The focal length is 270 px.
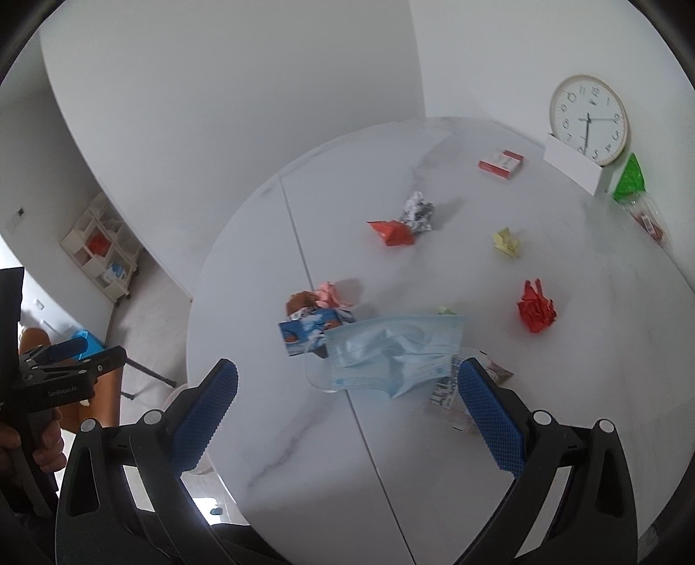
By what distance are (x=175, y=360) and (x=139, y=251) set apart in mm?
1639

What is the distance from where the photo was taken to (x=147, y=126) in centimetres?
75.8

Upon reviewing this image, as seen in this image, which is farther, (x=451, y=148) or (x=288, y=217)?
(x=451, y=148)

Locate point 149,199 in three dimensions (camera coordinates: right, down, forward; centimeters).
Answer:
(-98.2, -42.1, 99.6)

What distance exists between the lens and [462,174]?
54.9 cm

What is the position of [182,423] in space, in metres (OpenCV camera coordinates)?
(-0.051, 0.043, 0.062)

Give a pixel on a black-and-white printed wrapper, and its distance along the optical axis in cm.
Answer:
(445, 389), 24.5 cm

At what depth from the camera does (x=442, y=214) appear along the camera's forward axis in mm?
470

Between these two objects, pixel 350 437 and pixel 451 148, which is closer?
pixel 350 437

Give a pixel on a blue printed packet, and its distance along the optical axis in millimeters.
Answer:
[304,333], 330 millimeters

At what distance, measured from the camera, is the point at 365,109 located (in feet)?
3.529

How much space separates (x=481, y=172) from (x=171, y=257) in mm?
1529

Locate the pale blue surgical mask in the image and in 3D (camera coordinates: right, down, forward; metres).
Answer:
[391, 348], at (0.051, 0.075, 0.307)

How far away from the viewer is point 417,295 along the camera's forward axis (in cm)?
37.1

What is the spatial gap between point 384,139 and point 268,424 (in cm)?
80.4

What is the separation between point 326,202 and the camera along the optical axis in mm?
564

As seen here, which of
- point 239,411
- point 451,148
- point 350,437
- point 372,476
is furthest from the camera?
point 451,148

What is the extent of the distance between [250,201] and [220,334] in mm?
394

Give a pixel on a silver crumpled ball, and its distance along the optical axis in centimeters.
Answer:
[418, 212], 42.2 centimeters

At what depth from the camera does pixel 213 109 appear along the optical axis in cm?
84.4

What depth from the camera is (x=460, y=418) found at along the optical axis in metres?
0.254
